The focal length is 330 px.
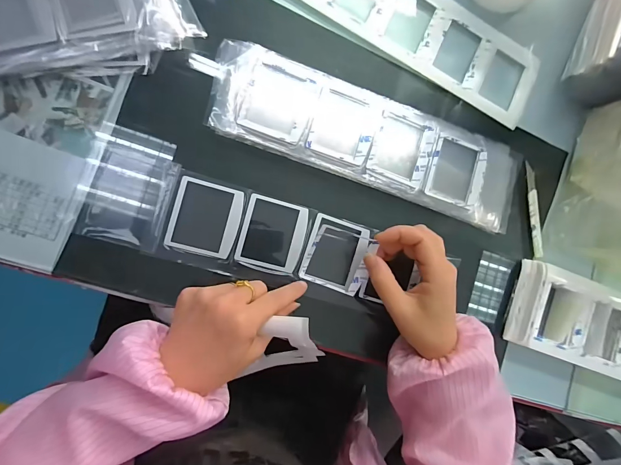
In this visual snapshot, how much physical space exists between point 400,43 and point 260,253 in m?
0.267

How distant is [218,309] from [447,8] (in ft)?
1.291

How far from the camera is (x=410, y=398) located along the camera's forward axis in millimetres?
340

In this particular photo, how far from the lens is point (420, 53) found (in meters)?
0.358

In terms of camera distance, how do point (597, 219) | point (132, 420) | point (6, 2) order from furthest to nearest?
point (597, 219) > point (6, 2) > point (132, 420)

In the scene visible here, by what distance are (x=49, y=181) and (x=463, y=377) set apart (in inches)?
15.96

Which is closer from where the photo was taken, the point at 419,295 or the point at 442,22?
the point at 419,295

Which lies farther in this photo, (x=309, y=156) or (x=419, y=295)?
(x=309, y=156)

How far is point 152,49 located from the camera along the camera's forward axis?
30.5 cm

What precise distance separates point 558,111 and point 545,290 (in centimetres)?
22.4

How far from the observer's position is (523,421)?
24.44 inches

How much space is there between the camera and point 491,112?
14.68 inches

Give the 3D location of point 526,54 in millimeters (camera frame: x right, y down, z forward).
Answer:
(245, -202, 377)

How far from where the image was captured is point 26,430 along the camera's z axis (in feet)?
0.888

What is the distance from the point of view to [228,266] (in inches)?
12.32

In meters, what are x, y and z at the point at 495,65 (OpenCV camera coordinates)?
(0.209, -0.189, 0.374)

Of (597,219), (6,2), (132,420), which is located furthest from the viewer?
(597,219)

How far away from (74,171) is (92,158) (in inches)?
0.73

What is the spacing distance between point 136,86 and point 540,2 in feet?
1.612

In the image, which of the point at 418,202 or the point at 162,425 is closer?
the point at 162,425

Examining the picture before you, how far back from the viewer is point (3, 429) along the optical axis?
0.281 metres

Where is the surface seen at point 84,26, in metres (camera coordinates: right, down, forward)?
(-0.193, -0.176, 0.284)

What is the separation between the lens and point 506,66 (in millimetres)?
377
